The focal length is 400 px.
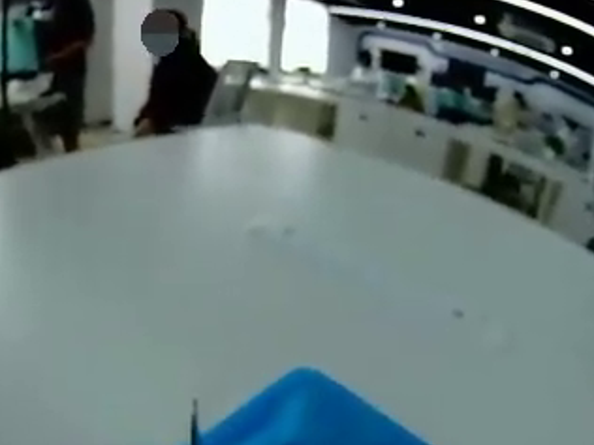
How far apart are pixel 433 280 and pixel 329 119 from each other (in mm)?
3679

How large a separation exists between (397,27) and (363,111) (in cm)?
378.9

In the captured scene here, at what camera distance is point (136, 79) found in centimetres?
351.3

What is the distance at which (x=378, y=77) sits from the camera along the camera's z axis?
16.070 feet

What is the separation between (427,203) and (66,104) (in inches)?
84.42

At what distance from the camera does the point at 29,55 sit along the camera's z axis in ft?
4.10

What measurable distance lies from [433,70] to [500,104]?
1.03m

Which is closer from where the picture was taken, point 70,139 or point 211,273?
point 211,273

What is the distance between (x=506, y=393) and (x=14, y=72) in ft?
5.93

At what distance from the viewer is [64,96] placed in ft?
6.30

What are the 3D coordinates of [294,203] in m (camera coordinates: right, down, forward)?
(-0.003, -0.025, 0.539)

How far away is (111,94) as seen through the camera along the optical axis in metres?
3.88

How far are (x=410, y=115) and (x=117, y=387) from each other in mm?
2464

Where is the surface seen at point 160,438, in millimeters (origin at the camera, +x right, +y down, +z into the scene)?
(-68, 114, 179)

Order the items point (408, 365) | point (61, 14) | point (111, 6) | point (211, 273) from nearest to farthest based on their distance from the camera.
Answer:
point (408, 365) → point (211, 273) → point (61, 14) → point (111, 6)

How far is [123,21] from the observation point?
3315 millimetres

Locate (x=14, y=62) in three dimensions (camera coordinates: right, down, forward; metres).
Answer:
(-1.082, -0.727, 1.246)

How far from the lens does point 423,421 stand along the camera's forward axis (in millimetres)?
228

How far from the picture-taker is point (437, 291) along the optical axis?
15.33 inches

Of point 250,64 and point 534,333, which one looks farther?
point 250,64

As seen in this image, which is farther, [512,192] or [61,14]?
[512,192]

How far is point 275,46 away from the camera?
5.41 metres

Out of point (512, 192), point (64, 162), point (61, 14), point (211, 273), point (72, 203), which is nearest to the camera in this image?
point (211, 273)
